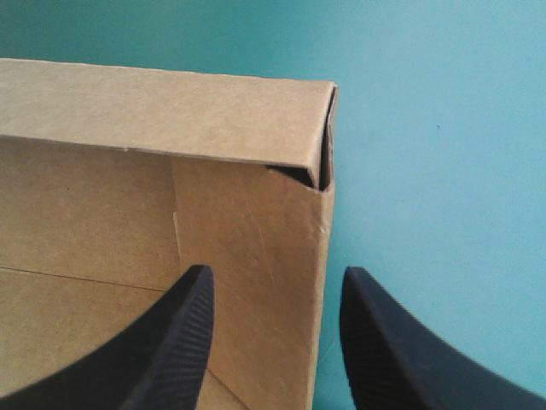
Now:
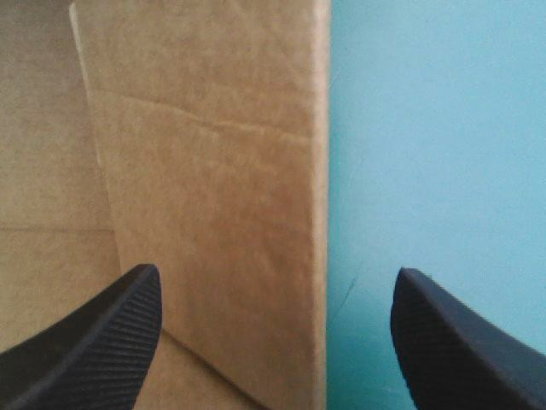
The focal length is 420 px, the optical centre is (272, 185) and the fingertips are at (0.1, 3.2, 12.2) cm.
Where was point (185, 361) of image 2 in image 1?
[227, 399]
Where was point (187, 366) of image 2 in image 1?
[228, 403]
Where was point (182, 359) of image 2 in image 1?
[225, 397]
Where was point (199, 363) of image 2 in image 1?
[235, 401]
